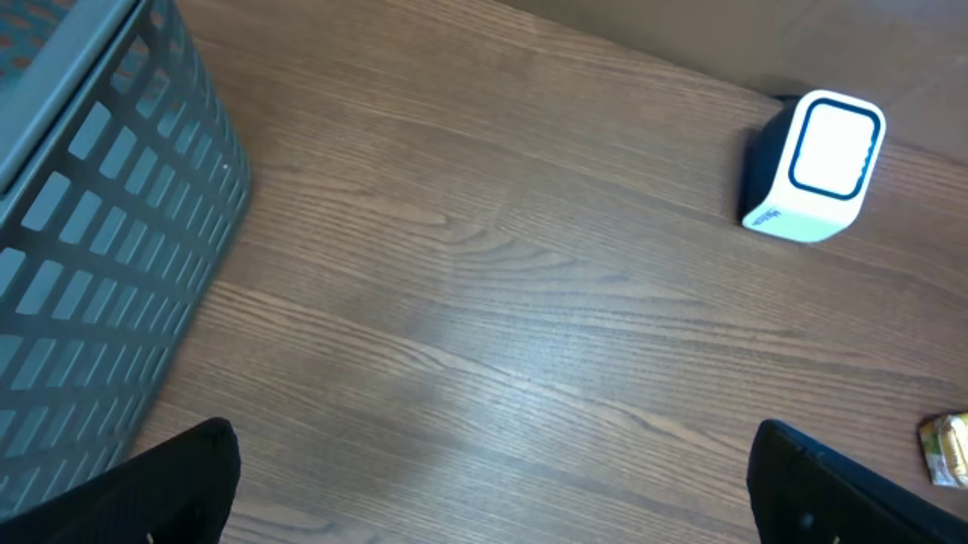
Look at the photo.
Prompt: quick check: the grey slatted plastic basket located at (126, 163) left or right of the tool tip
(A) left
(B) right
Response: A

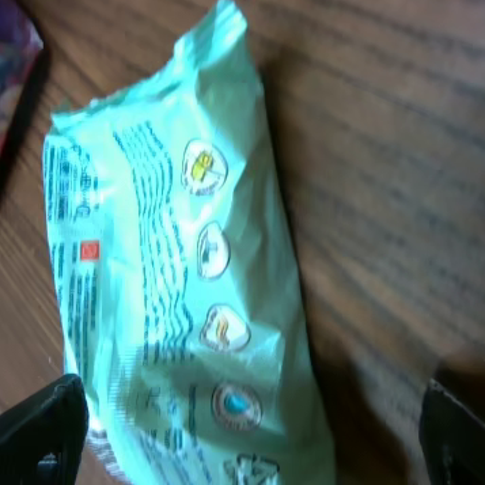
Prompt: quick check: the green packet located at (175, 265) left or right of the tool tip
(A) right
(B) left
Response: B

